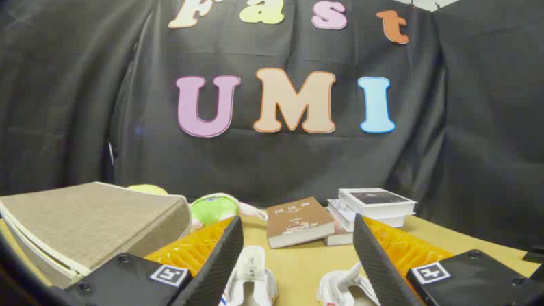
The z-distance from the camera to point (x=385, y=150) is 98.1 cm.
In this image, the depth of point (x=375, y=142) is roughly 99.0 cm.
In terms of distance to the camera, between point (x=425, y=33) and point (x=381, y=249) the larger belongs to point (x=425, y=33).
